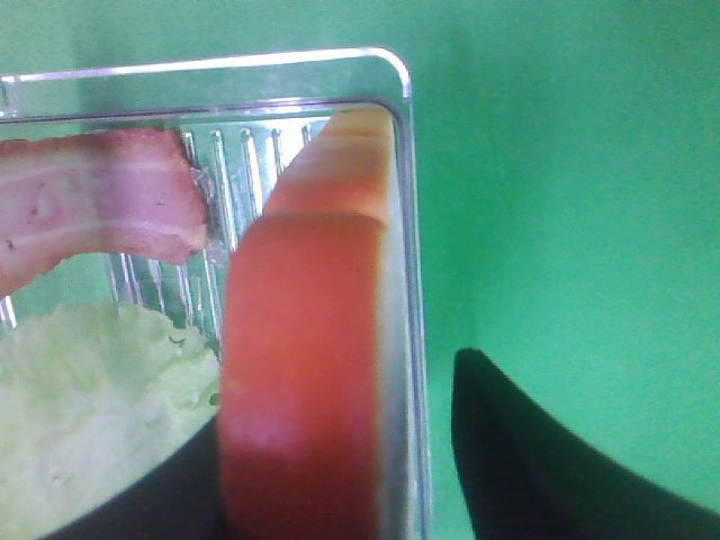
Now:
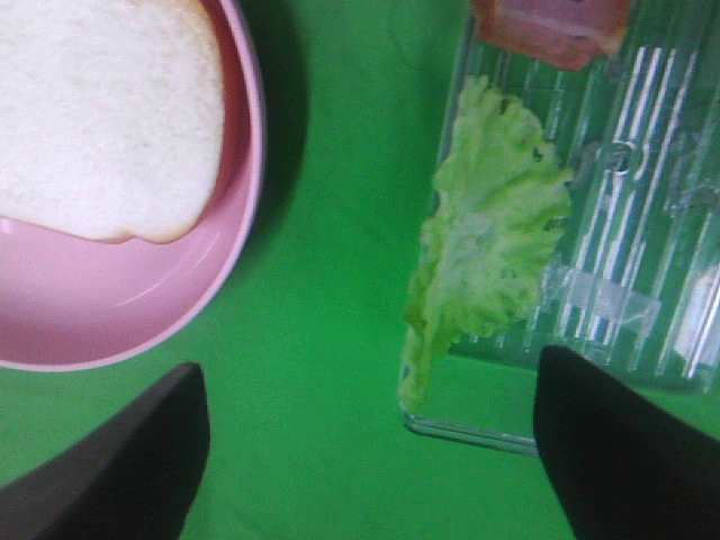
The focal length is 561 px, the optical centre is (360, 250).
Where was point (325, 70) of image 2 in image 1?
out of view
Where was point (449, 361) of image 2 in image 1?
hidden
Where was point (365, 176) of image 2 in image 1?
hidden
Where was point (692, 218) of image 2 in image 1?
hidden
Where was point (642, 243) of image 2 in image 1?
hidden
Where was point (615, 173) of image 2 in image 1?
hidden
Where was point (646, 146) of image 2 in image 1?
hidden
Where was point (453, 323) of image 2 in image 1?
hidden
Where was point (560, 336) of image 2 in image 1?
hidden
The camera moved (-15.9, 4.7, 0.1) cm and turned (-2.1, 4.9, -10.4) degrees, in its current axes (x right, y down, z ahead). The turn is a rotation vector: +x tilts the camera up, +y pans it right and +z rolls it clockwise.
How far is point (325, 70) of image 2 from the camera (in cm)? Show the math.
In image 1: out of view, so can't triangulate
Estimated depth: about 22.7 cm
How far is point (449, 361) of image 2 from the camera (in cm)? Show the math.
In image 1: hidden, so can't triangulate
Estimated depth: about 25.8 cm
